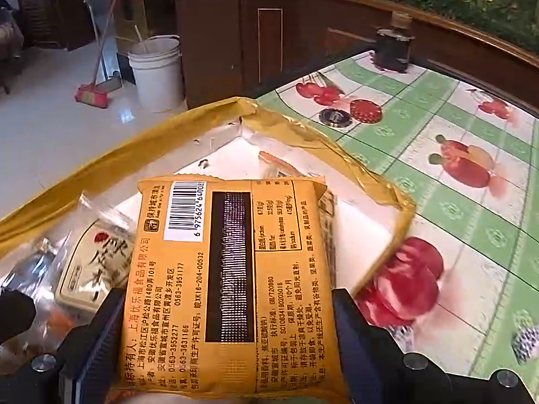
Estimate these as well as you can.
What distance separates the large orange snack packet seen at (229, 287) from the camera?
Answer:
Roughly 10.9 cm
Say the depth of the dark jar seen at (391, 45).
Answer:
Roughly 44.2 cm
Does the large orange snack packet seen at (229, 287) stretch wider than 10 cm?
Answer:
Nope
